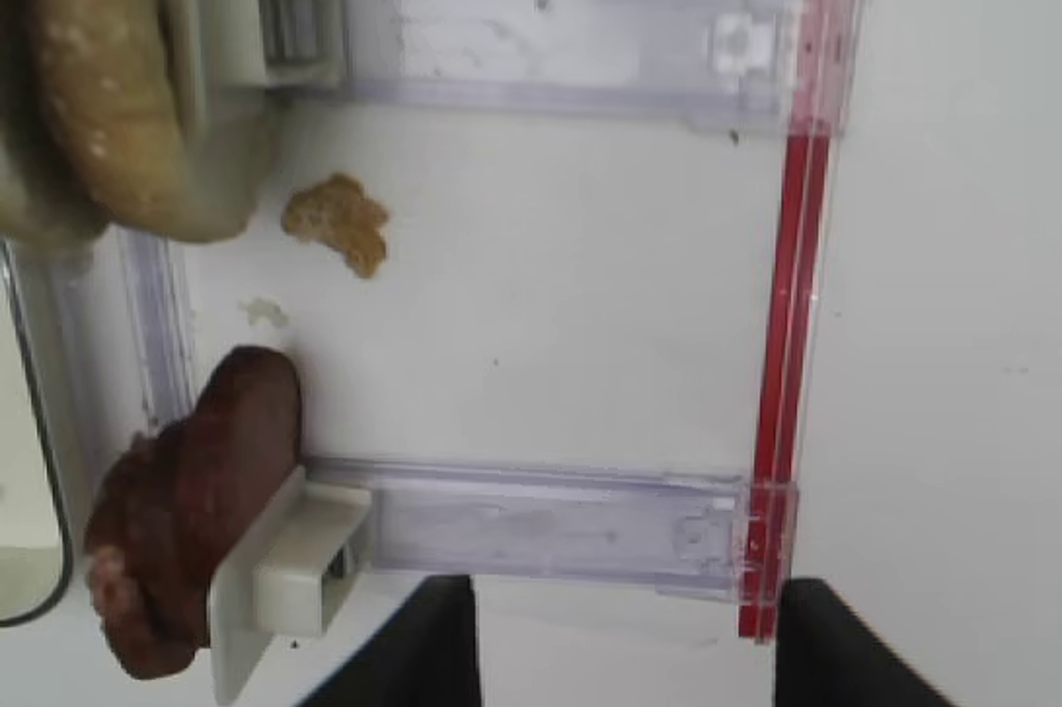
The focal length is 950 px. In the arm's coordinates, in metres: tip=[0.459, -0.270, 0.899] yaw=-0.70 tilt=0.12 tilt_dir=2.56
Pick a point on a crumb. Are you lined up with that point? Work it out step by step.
Crumb: pixel (336, 215)
Spot straight below the gripper: (688, 318)
Error right in the image ≈ -0.088 m
Error up in the image ≈ 0.025 m
Image right, in the arm's axes = (cos(yaw), sin(yaw)) = (cos(-0.70), sin(-0.70)) = (0.765, -0.644)
Image up, in the arm's axes = (-sin(yaw), cos(yaw)) = (0.644, 0.765)
Move = error right × image right + error up × image up = -0.088 × (0.765, -0.644) + 0.025 × (0.644, 0.765) = (-0.051, 0.076) m
Goal = tip + move = (0.459, -0.270) + (-0.051, 0.076) = (0.408, -0.194) m
Length of the move = √((-0.051)² + 0.076²) = 0.092 m
Lined up (within 0.02 m)? 0.092 ≥ 0.02, so no
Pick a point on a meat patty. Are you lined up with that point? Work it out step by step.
Meat patty: pixel (184, 495)
Spot straight below the gripper: (688, 318)
Error right in the image ≈ -0.107 m
Error up in the image ≈ -0.026 m
Image right, in the arm's axes = (cos(yaw), sin(yaw)) = (cos(-0.70), sin(-0.70)) = (0.765, -0.644)
Image up, in the arm's axes = (-sin(yaw), cos(yaw)) = (0.644, 0.765)
Move = error right × image right + error up × image up = -0.107 × (0.765, -0.644) + (-0.026) × (0.644, 0.765) = (-0.099, 0.049) m
Goal = tip + move = (0.459, -0.270) + (-0.099, 0.049) = (0.360, -0.221) m
Length of the move = √((-0.099)² + 0.049²) = 0.110 m
Lined up (within 0.02 m)? 0.110 ≥ 0.02, so no
